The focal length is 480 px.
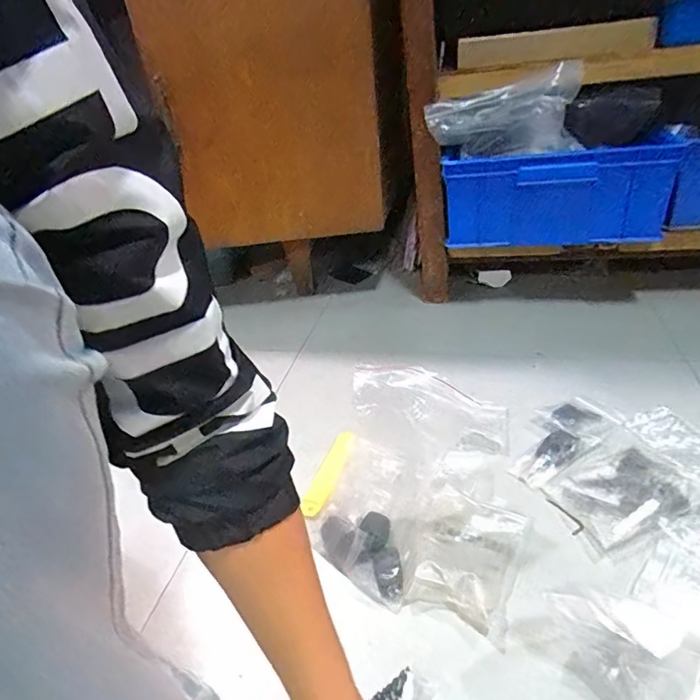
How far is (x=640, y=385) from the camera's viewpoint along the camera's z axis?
67.9 cm

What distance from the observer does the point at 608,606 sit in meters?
0.370

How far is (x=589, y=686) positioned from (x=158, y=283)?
434 mm

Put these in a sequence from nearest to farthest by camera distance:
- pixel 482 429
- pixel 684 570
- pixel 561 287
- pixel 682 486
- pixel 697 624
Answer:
pixel 697 624 < pixel 684 570 < pixel 682 486 < pixel 482 429 < pixel 561 287

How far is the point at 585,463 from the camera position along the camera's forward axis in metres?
0.554

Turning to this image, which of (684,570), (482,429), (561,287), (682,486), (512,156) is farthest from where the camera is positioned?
(561,287)

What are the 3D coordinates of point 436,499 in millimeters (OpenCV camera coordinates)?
(96, 165, 536)

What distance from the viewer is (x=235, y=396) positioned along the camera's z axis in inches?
9.72

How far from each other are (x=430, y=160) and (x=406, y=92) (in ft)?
0.352

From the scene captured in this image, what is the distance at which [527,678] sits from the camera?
39.5 cm

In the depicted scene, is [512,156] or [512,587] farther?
[512,156]

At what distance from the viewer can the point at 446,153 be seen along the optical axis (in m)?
0.772

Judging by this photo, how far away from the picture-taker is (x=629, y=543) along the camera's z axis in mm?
469

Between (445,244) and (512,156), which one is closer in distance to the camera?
(512,156)

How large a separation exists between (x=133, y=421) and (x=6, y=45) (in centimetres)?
15.0

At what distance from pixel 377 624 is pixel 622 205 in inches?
28.20

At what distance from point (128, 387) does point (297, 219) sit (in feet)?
2.255

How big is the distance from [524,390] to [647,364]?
21.1 centimetres

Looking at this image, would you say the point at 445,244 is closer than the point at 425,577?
No

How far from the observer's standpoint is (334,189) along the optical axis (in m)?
0.803

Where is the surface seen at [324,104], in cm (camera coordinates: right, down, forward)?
(-4.1, -38.8, 76.2)

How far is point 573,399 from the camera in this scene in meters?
0.653

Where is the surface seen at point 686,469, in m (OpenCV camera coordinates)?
(0.365, 0.130, 0.524)
